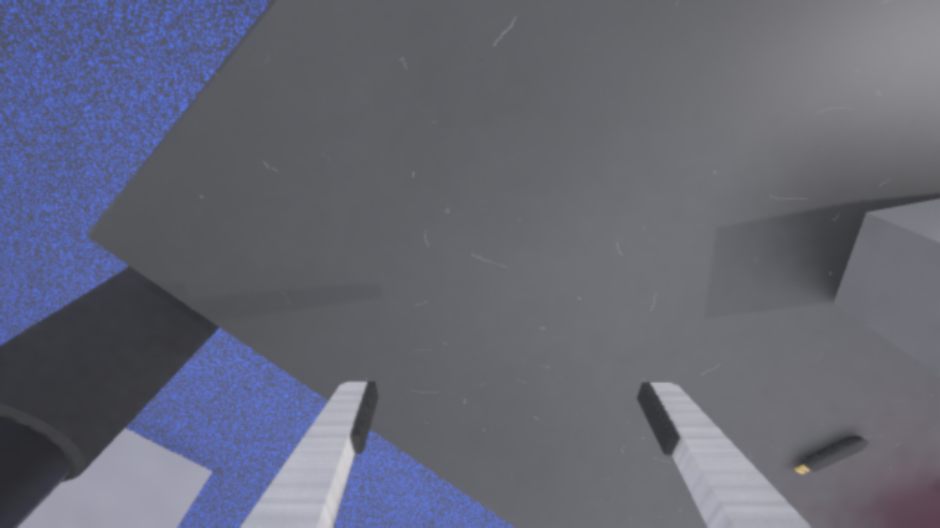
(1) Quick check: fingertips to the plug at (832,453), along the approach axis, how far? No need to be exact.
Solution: 64 mm
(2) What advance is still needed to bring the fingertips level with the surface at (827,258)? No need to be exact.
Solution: 67 mm
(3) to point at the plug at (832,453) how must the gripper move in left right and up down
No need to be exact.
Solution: 217 mm to the right, 132 mm down
